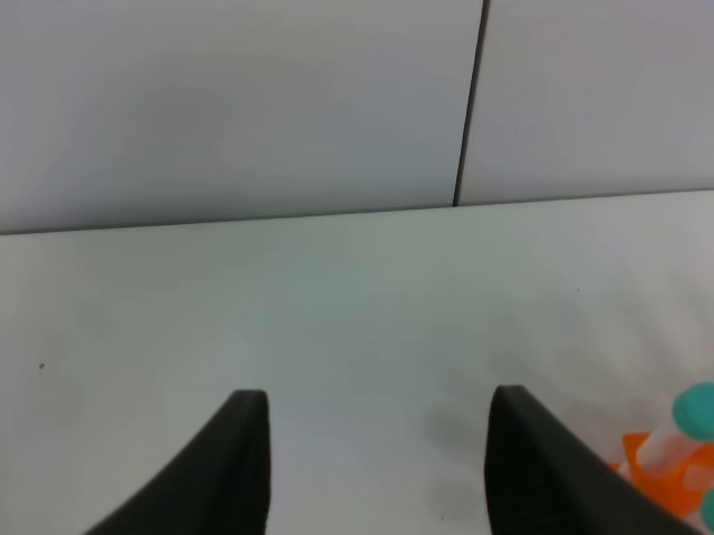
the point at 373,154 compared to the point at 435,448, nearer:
point at 435,448
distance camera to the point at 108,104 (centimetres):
39.7
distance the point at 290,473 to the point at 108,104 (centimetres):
23.4
